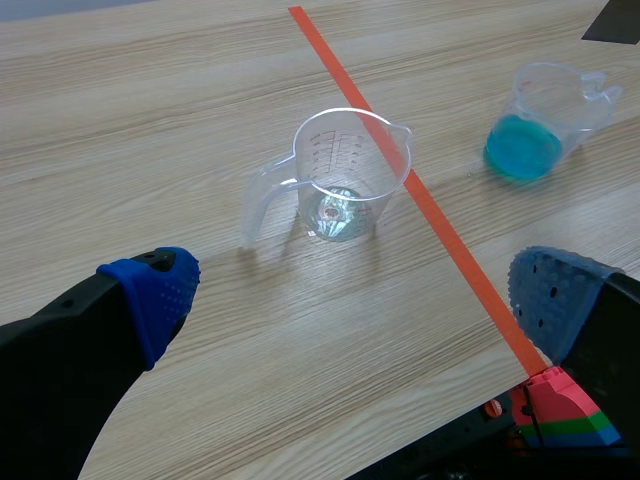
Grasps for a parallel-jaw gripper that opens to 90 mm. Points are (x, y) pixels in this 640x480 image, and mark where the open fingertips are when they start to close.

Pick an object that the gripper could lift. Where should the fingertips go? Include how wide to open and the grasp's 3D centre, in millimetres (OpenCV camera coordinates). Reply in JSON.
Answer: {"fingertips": [[348, 241], [353, 194]], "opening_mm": 45, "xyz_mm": [22, -24, 310]}

